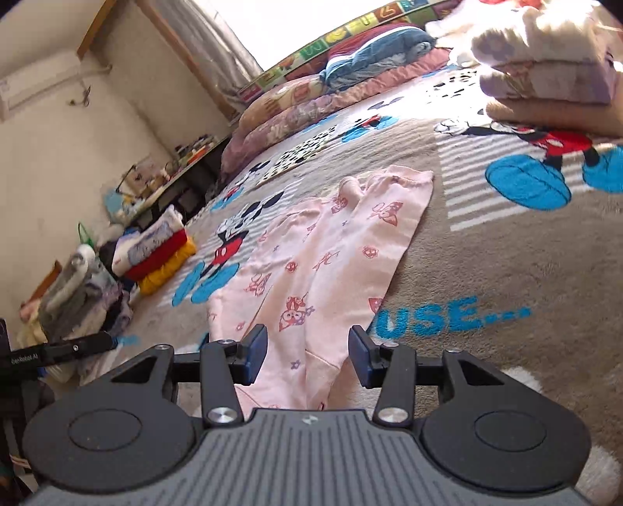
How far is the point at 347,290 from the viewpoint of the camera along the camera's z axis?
25.4 centimetres

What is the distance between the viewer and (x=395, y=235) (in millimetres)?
280

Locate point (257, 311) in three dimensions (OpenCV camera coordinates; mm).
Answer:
(-56, 54, 320)

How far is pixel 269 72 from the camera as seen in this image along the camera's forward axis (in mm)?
1523

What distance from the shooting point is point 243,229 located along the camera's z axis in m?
0.597

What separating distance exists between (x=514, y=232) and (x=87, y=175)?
2.289 m

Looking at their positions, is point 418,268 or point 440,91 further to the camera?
point 440,91

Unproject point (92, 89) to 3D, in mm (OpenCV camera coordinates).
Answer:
(-1819, -1470, 1610)

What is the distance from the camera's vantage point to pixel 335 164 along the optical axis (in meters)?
0.580

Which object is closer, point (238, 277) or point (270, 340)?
point (270, 340)

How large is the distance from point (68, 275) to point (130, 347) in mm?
270

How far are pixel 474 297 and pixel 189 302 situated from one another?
447mm

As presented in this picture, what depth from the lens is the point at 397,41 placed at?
3.069ft

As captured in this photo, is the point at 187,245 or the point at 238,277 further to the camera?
the point at 187,245

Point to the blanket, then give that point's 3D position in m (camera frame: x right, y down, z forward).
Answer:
(506,253), at (0.157, -0.008, 0.191)

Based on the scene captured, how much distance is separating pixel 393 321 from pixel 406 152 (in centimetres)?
33.7

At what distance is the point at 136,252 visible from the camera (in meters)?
0.625

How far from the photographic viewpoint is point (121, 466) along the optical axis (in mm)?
35
